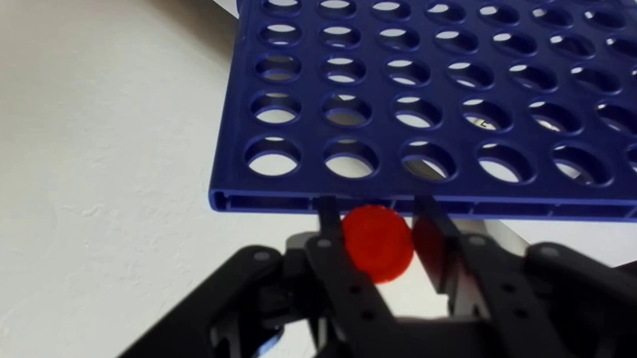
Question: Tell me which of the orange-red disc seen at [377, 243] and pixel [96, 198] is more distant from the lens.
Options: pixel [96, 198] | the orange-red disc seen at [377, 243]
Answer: pixel [96, 198]

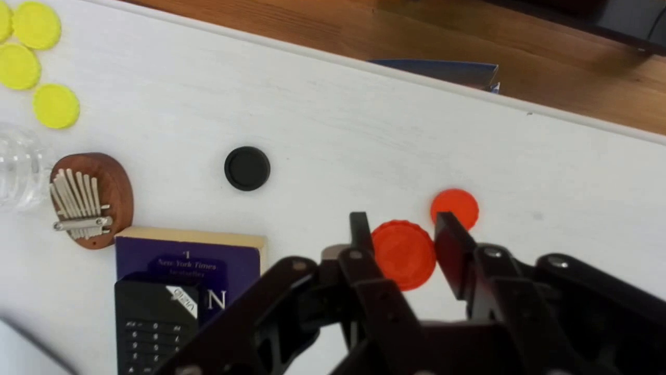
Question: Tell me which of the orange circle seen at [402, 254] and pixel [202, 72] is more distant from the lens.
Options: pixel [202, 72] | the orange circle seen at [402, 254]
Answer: pixel [202, 72]

